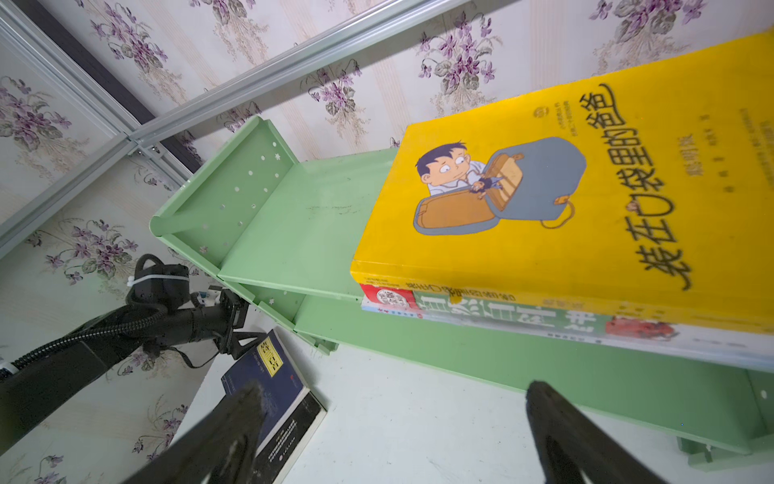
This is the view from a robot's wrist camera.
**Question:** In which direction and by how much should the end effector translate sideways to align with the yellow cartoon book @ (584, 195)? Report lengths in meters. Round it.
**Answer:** right 0.10 meters

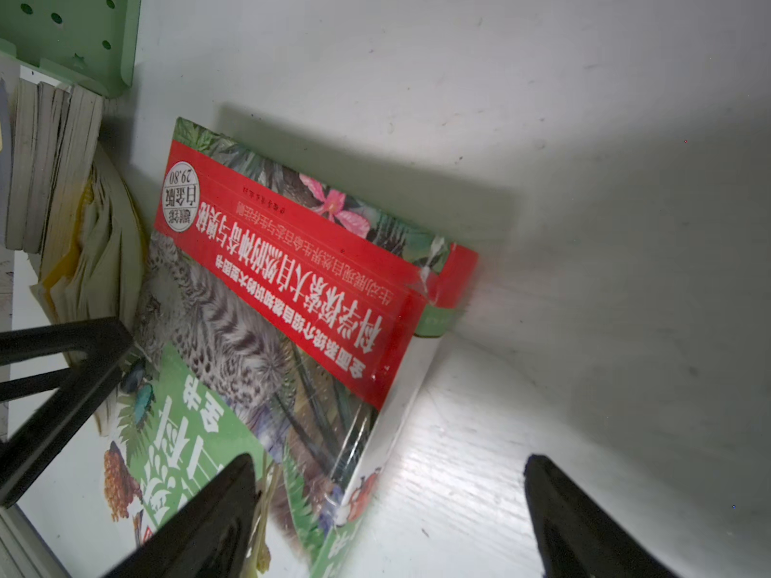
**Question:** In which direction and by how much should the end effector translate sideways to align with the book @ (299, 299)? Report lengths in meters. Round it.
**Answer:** left 0.04 meters

